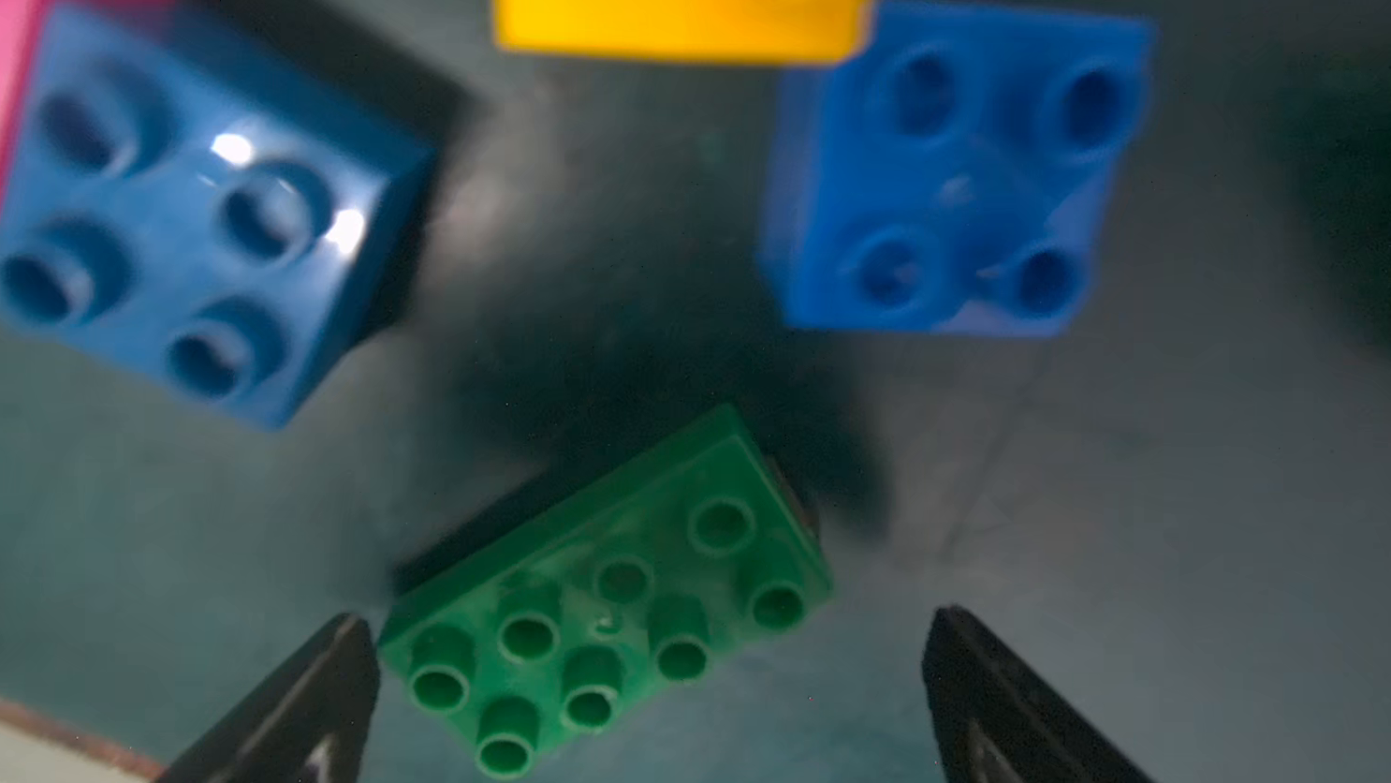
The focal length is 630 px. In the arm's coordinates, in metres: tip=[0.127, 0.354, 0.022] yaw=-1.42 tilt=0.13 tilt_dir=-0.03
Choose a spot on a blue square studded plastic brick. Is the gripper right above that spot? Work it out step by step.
Blue square studded plastic brick: pixel (209, 194)
Spot straight below the gripper: (637, 656)
Error right in the image ~ -0.044 m
Error up in the image ~ 0.067 m
Image right, in the arm's axes = (cos(yaw), sin(yaw)) = (cos(-1.42), sin(-1.42)) = (0.150, -0.989)
Image up, in the arm's axes = (-sin(yaw), cos(yaw)) = (0.989, 0.150)
Move = error right * image right + error up * image up = -0.044 * (0.150, -0.989) + 0.067 * (0.989, 0.150) = (0.060, 0.054) m
New position = tip + move = (0.127, 0.354) + (0.060, 0.054) = (0.187, 0.408) m
Length of the move = sqrt(0.060**2 + 0.054**2) = 0.081 m
Lined up (within 0.02 m)? 0.081 >= 0.02, so no
